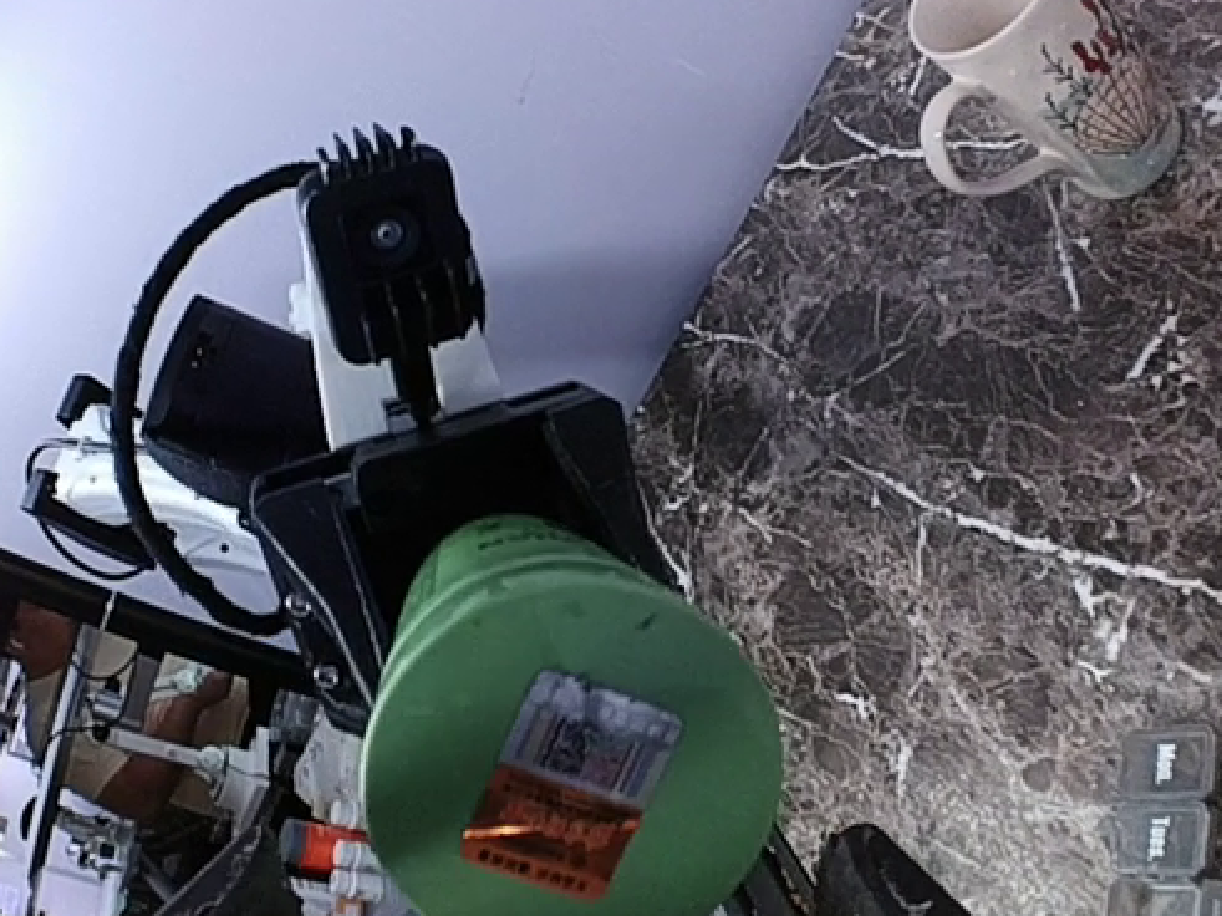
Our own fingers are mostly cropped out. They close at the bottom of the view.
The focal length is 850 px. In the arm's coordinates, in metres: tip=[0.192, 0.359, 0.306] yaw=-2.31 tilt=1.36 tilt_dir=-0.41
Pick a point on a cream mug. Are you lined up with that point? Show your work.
Cream mug: at (1024, 68)
Where the gripper would land if lowered straight down: (559, 874)
Offset right in the picture ≈ 0.101 m
Offset up in the picture ≈ 0.308 m
Picture right, in the arm's axes = (cos(yaw), sin(yaw)) = (cos(-2.31), sin(-2.31)) = (-0.674, -0.739)
Picture up, in the arm's axes = (-sin(yaw), cos(yaw)) = (0.739, -0.674)
Move = offset right × picture right + offset up × picture up = 0.101 × (-0.674, -0.739) + 0.308 × (0.739, -0.674) = (0.160, -0.282) m
Goal = tip + move = (0.192, 0.359) + (0.160, -0.282) = (0.352, 0.077) m
Distance to move = √(0.160² + (-0.282)²) = 0.324 m
Lined up (within 0.02 m)? 0.324 ≥ 0.02, so no
